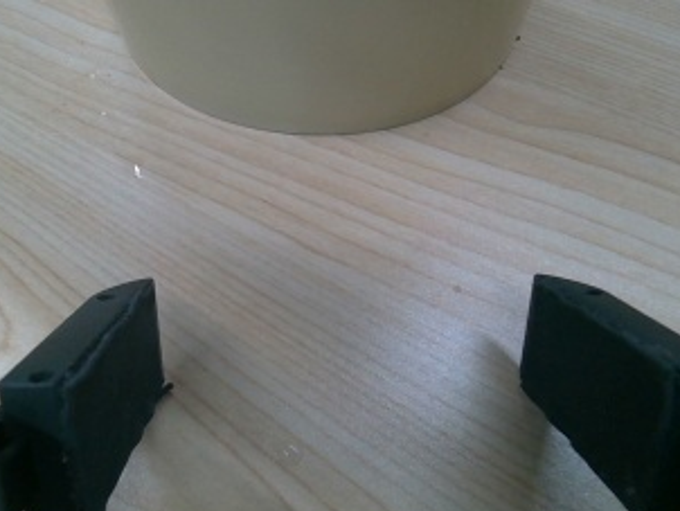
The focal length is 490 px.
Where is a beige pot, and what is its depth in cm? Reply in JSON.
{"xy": [296, 66], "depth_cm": 11.8}
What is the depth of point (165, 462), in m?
0.095
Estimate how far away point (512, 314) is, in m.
0.110
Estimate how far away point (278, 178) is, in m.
0.129
